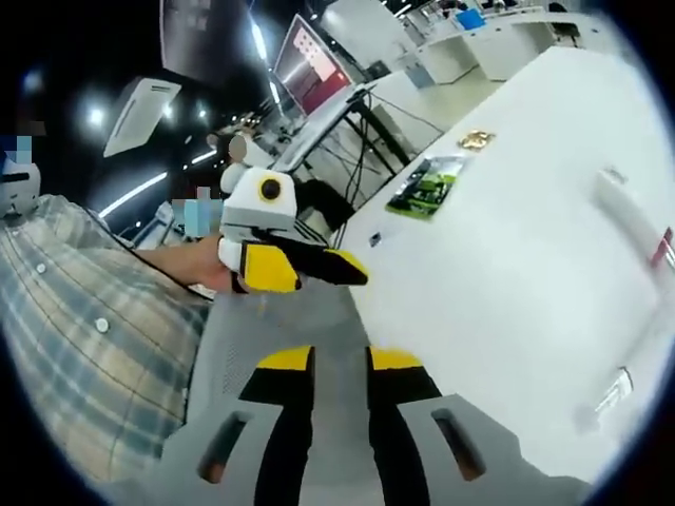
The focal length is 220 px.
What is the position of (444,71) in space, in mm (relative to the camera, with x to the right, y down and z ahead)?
(1604, -2716, 2299)

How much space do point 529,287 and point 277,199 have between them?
28.5cm

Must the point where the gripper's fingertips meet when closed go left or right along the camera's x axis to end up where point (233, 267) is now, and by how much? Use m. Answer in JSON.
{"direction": "left", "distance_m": 0.099}

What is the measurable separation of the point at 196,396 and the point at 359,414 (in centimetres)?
17.6

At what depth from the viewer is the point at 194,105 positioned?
2703 mm

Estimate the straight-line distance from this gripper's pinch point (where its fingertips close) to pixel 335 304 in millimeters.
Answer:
205

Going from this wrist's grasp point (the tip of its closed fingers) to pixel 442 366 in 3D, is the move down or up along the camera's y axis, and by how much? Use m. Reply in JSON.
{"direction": "down", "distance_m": 0.061}

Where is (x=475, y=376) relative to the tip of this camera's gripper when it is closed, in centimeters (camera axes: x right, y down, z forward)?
(11.4, 6.3, 2.6)

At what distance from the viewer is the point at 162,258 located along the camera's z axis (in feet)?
0.76

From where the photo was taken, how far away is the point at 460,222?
26.8cm

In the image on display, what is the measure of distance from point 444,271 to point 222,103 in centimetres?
485.2

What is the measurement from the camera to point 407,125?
66.93 inches

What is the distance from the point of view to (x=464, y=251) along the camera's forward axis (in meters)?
0.24

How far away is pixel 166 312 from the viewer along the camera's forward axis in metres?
0.19

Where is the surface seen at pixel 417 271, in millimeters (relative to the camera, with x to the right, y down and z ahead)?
(101, 29, 277)

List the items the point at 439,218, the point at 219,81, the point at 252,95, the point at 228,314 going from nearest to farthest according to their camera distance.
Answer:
the point at 228,314 → the point at 439,218 → the point at 219,81 → the point at 252,95

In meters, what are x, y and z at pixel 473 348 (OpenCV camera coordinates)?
(0.129, 0.096, 0.172)

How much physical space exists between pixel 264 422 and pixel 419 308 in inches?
8.88

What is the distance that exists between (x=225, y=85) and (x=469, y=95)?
4.05m

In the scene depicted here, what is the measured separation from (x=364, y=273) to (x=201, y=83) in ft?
13.85

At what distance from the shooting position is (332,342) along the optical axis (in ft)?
0.90

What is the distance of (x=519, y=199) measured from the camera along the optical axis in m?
0.21

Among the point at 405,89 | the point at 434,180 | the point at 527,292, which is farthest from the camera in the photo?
the point at 405,89

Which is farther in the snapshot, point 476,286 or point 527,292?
point 476,286

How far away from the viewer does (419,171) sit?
39.4 centimetres

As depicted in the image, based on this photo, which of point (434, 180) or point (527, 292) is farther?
point (434, 180)

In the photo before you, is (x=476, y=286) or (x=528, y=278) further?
(x=476, y=286)
